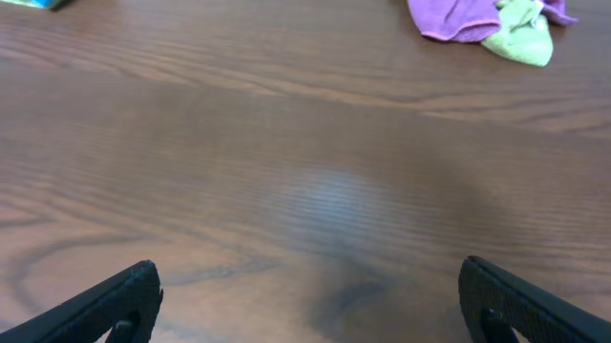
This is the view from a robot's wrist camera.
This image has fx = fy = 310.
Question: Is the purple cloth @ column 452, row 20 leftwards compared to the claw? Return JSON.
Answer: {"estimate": false}

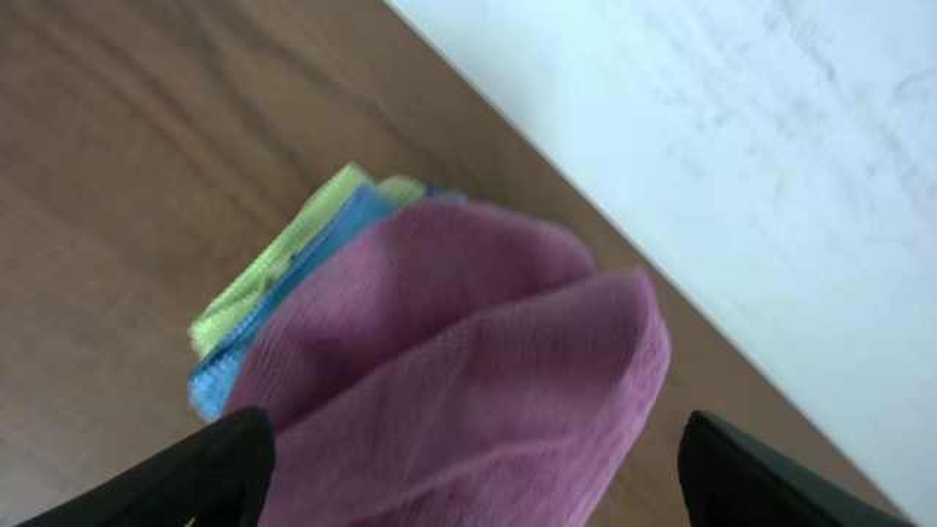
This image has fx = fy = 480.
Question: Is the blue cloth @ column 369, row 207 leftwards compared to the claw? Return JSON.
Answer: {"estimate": true}

